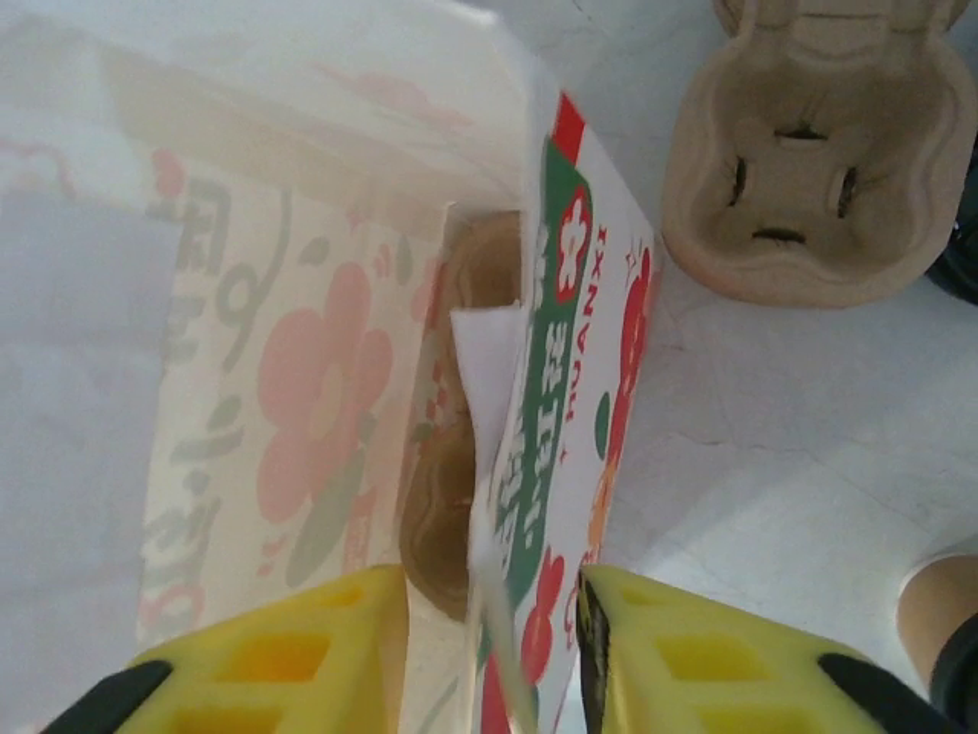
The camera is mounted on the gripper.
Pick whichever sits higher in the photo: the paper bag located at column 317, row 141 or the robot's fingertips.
the paper bag located at column 317, row 141
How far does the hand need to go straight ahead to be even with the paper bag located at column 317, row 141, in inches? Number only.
5.4
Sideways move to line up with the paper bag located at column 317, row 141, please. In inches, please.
2.2 to the left
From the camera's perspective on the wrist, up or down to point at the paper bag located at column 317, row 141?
up
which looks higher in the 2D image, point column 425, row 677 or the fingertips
the fingertips
